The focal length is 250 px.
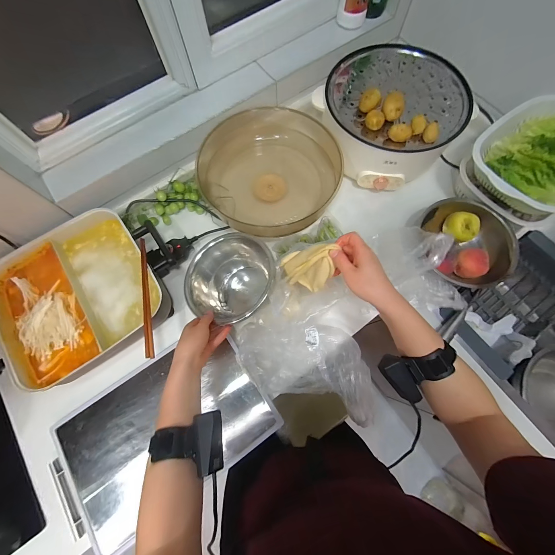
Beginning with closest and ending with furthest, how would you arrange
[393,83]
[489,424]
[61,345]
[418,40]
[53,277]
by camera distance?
[489,424], [61,345], [53,277], [393,83], [418,40]

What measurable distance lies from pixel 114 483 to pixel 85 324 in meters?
0.32

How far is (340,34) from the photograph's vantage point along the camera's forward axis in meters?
0.72

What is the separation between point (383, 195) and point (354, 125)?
0.637ft

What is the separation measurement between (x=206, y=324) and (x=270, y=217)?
0.33 m

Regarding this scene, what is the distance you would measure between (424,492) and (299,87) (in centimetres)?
165.2

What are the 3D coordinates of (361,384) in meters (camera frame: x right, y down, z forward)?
(0.168, 0.212, 0.496)

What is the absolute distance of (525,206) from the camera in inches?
20.55

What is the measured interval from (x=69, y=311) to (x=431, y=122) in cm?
90.4

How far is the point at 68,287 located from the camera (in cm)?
54.3

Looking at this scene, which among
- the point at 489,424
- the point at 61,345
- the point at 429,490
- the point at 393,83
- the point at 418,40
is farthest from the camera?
the point at 429,490

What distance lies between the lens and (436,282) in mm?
484

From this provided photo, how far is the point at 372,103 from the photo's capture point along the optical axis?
570mm

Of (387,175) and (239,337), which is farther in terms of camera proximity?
(387,175)

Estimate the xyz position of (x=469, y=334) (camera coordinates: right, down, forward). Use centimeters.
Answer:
(44.4, 13.1, 57.5)

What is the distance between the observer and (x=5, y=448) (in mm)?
576

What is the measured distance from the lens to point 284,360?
0.54 m

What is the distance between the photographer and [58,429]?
20.35 inches

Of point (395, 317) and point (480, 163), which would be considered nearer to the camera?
point (395, 317)

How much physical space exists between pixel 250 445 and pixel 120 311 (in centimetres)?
38.7

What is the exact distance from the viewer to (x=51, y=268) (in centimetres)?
56.5

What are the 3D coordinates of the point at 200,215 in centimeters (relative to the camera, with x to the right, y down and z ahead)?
(-21.1, -17.1, 68.5)

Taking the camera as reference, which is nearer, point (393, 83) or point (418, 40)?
point (393, 83)
